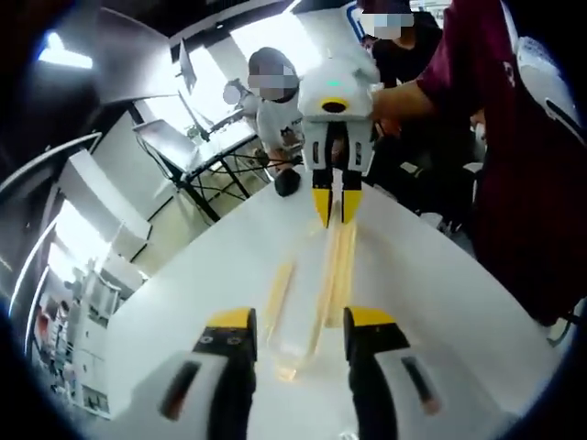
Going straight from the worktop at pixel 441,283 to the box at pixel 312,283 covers 19.2 cm.
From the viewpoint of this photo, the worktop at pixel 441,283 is 18.9 cm away.
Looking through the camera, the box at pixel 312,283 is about 28.2 cm away.
